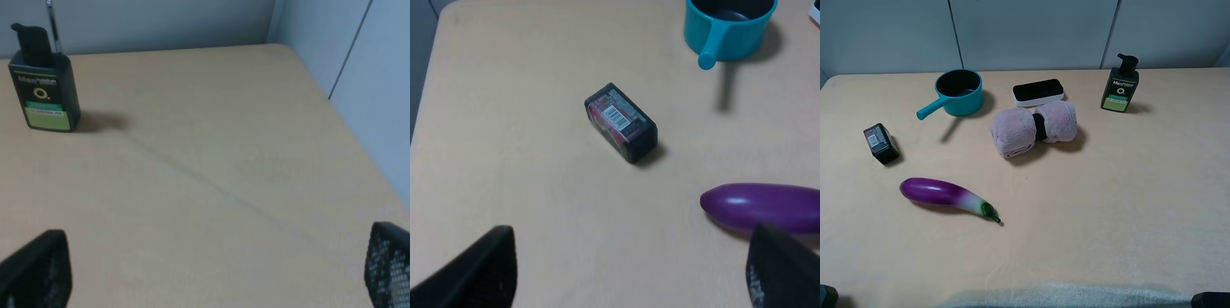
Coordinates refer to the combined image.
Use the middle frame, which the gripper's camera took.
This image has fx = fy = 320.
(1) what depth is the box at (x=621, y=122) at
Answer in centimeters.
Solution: ~37.0 centimeters
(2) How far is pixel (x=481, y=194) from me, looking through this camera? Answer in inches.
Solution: ~15.1 inches
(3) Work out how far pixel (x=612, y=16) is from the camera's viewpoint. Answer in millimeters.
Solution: ~540 millimeters
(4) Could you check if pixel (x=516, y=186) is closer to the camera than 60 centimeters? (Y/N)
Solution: Y
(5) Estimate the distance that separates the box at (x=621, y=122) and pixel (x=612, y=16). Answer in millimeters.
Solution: ~254 millimeters
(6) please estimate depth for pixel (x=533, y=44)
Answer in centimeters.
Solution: ~51.5 centimeters
